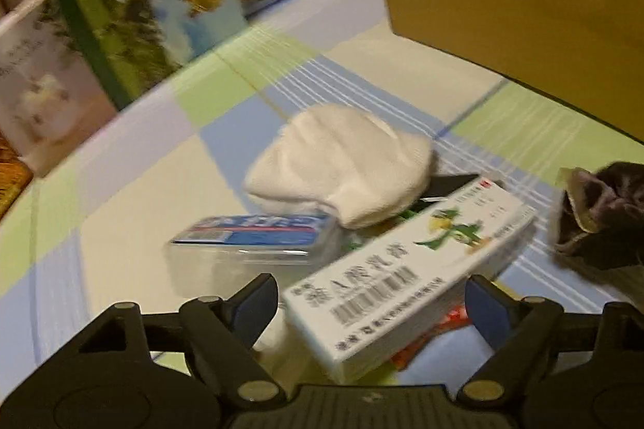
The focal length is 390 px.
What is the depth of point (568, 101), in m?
0.265
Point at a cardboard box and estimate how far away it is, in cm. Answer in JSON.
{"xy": [621, 14], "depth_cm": 18.2}
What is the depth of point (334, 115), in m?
0.228
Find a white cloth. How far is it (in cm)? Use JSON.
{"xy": [339, 161], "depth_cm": 21.2}
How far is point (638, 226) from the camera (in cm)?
12.9
